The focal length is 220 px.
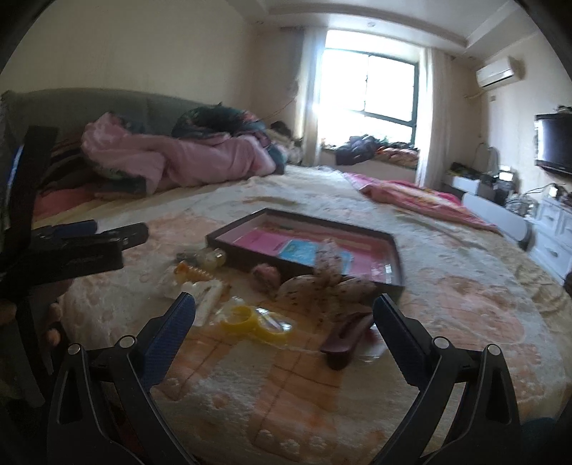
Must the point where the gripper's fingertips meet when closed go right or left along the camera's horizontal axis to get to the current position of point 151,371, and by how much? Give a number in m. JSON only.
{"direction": "left", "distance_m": 0.049}

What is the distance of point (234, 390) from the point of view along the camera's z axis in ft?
0.49

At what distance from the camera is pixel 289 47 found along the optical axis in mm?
2345

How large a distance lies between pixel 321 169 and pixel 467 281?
239.1cm

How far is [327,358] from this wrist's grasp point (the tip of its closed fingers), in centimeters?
10.4

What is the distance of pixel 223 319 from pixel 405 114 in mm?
3904

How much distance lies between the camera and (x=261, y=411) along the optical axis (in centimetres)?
13.2

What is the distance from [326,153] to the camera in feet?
9.35

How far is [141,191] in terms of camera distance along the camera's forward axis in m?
0.68

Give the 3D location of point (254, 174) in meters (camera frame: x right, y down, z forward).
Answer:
(-0.149, -0.317, 1.106)

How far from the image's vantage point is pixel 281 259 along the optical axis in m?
0.29

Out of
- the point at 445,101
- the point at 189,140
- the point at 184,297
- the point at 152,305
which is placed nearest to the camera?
the point at 184,297

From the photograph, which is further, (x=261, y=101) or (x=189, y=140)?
(x=261, y=101)

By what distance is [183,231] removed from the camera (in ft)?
1.45

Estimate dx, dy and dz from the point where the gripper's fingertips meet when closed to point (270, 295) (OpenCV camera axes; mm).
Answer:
(-18, 40, 141)

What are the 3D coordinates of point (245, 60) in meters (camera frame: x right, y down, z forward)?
(-0.527, -2.434, 2.319)

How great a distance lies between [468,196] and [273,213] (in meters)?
2.42

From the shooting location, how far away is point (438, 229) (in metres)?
0.60

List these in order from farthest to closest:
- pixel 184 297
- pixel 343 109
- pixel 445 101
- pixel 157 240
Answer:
pixel 343 109
pixel 445 101
pixel 157 240
pixel 184 297

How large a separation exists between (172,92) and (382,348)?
220.4 cm

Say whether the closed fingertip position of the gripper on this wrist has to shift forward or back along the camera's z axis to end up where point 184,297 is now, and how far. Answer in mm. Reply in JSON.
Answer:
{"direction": "back", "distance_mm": 33}

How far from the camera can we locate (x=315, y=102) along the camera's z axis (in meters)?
2.45

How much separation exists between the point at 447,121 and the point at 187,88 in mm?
3185

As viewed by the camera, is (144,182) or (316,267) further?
(144,182)

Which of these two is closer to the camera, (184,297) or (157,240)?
(184,297)

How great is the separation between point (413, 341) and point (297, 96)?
10.163 ft

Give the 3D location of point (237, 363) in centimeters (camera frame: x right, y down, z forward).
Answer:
(-4.2, 11.8, 17.3)
